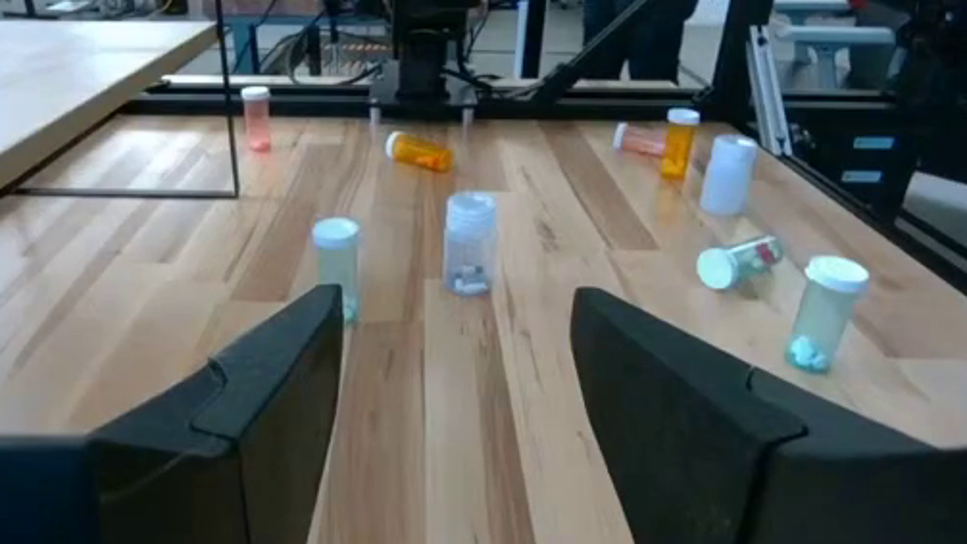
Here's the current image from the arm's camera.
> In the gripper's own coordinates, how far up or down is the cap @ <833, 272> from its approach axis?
down by 0.088 meters
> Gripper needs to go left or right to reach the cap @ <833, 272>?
right
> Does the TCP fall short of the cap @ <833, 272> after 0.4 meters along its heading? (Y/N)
N
